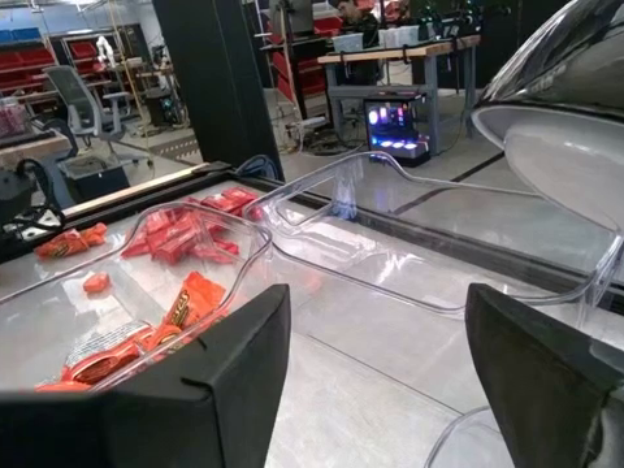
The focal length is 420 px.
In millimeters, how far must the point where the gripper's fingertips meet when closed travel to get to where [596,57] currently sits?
96

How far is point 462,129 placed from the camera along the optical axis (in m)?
3.460

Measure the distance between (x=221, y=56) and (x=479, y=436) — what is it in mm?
2915

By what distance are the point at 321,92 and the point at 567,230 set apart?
347.6 cm

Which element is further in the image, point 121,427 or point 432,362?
point 432,362

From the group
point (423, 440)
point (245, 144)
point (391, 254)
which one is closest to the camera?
point (423, 440)

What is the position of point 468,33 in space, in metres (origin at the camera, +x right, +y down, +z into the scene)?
(1.240, -1.588, 3.219)

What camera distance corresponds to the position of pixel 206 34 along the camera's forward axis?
2785mm

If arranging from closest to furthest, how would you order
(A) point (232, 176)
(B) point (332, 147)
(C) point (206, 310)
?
1. (C) point (206, 310)
2. (A) point (232, 176)
3. (B) point (332, 147)

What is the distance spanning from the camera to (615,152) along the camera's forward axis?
108 millimetres

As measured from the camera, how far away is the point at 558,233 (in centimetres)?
40.7

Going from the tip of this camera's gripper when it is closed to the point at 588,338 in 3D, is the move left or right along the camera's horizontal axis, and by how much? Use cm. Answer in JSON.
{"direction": "right", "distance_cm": 3.1}

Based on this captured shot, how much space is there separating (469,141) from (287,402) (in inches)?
137.53

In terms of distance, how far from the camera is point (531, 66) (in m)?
0.131

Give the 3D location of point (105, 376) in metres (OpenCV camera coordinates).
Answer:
(-0.143, 0.099, 0.304)

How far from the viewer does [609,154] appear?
109 mm

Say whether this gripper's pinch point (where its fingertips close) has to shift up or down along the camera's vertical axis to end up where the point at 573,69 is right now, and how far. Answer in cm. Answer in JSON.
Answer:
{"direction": "up", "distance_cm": 6.8}

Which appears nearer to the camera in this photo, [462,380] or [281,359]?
[281,359]

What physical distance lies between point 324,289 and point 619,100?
12.90 inches

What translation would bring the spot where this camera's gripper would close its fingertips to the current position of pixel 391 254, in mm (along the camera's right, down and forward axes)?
(67, 3, 341)

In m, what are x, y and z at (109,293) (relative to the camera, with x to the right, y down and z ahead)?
(-0.225, 0.066, 0.488)

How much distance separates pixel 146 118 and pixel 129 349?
4.834 m

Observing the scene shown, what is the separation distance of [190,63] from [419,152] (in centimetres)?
174.7

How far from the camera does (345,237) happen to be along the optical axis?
505mm

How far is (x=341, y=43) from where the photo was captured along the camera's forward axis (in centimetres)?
332.7

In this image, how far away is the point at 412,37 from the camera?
3093 mm

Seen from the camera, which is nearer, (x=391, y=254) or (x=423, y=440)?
(x=423, y=440)
